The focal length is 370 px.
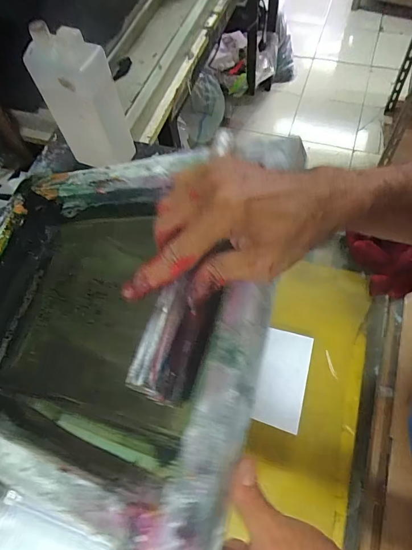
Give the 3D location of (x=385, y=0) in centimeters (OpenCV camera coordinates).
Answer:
(90.1, -137.7, 183.4)

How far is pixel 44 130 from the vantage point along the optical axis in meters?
0.774

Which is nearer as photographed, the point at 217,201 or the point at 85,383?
the point at 217,201

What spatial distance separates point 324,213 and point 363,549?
37.0 centimetres

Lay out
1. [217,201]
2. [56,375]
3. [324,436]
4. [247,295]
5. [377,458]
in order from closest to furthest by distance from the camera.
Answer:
[217,201], [247,295], [56,375], [377,458], [324,436]

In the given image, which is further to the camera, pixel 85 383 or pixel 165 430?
pixel 85 383

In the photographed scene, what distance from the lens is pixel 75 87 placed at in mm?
481

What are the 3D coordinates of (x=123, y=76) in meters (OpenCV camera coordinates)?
(-0.169, -0.405, 0.744)

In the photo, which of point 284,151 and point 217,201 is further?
point 284,151

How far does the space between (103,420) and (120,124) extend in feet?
1.427

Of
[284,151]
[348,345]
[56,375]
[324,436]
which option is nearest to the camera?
[284,151]

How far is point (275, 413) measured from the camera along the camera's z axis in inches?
17.68

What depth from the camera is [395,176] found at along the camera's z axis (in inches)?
10.89

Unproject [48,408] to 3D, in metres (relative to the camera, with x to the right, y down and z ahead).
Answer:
(-0.156, 0.132, 0.362)

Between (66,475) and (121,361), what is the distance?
0.340 feet

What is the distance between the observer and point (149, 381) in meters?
0.218

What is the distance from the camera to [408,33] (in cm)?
186.1

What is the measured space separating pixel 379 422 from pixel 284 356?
5.22 inches

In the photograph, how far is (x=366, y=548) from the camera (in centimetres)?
38.5

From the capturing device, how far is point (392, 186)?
0.877 feet

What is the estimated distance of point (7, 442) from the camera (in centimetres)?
31.4

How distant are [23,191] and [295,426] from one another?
50.6 centimetres

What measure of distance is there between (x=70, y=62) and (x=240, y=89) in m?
1.191
